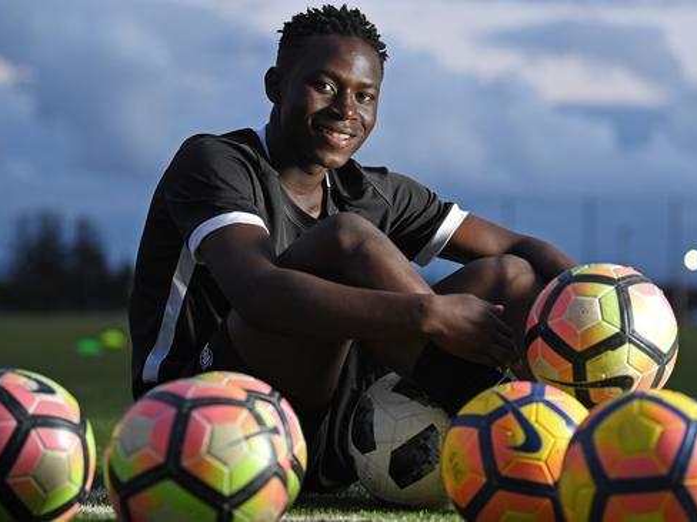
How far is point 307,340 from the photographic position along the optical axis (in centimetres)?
483

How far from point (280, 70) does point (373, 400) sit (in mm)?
1551

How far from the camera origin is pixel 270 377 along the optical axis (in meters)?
5.02

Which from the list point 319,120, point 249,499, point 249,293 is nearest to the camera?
point 249,499

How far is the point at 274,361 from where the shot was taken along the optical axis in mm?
4958

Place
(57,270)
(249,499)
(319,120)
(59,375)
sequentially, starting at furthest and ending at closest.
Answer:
(57,270), (59,375), (319,120), (249,499)

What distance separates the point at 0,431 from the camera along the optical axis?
4213 millimetres

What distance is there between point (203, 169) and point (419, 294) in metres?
1.17

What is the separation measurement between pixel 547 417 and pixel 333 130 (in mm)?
1815

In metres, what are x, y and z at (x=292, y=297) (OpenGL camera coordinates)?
(-0.20, -0.13, -4.59)

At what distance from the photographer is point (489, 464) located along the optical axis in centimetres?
420

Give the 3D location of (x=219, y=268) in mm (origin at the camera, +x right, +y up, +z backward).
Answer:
(-486, -30, -4934)

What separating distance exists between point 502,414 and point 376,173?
231 cm

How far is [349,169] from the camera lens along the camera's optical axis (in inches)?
241

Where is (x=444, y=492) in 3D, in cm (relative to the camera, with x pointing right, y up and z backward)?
(37, -90, -506)

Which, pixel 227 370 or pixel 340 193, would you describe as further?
pixel 340 193

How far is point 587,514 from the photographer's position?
3.76 m

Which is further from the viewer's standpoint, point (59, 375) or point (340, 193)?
point (59, 375)

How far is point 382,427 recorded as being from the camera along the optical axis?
5108 mm

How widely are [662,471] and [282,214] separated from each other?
2330 mm

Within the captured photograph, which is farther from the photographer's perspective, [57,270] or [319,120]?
[57,270]

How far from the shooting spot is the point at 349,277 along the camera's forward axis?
15.4 ft

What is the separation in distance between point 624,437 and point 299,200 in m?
2.37
